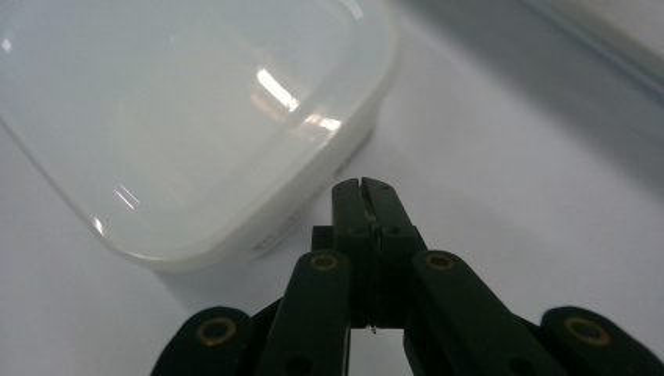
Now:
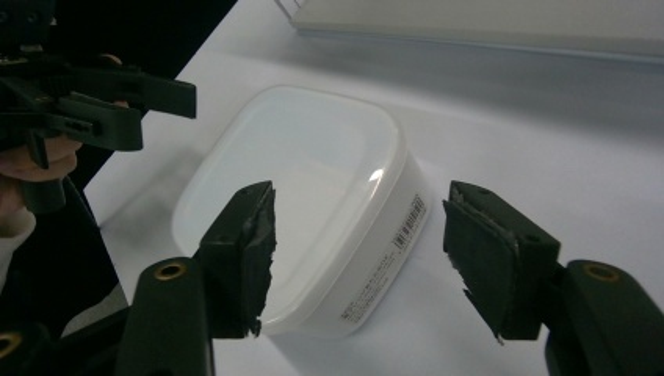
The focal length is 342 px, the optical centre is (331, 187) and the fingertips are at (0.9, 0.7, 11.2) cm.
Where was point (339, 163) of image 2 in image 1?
[290, 65]
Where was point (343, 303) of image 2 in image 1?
[260, 237]
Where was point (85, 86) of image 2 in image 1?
out of view
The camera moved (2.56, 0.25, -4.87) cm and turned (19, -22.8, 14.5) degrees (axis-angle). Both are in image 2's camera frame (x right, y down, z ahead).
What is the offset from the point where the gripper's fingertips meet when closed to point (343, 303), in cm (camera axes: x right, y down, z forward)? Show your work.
Same point in image 1: (260, 237)
Lens distortion: small
Without the rotation = (260, 237) rotated by (-19, 22.8, -14.5) degrees = (430, 365)
Parallax in x = 430 - 343 = 87 px
Pixels from centre = 430 - 331 = 99 px
Depth = (focal length * move right - pixels from centre * move ahead) / parallax = (342 * 2.56 - 99 * (-4.87)) / 87 = (875.52 - (-482.13)) / 87 = 1357.65 / 87 = 15.6 cm
Right of the camera = (x - centre x) * depth / focal length = (343 - 331) * 15.6 / 342 = 0.5 cm
Down from the camera = (y - centre y) * depth / focal length = (303 - 187) * 15.6 / 342 = 5.3 cm
From the fingertips = (right, down, depth) - fingertips = (0.5, 5.3, 15.6) - (0.9, 0.7, 11.2) = (-0.4, 4.6, 4.4) cm
Would closing now pinch that exact spot? no
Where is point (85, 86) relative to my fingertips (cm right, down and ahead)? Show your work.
Same point in image 1: out of view, so can't triangulate
Depth by eye ≈ 23.3 cm
Right of the camera ≈ -17.0 cm
Down from the camera ≈ -6.9 cm
From the fingertips = (right, down, depth) - fingertips = (-17.0, -6.9, 23.3) - (0.9, 0.7, 11.2) = (-17.9, -7.6, 12.1) cm
Would closing now pinch that exact spot? no
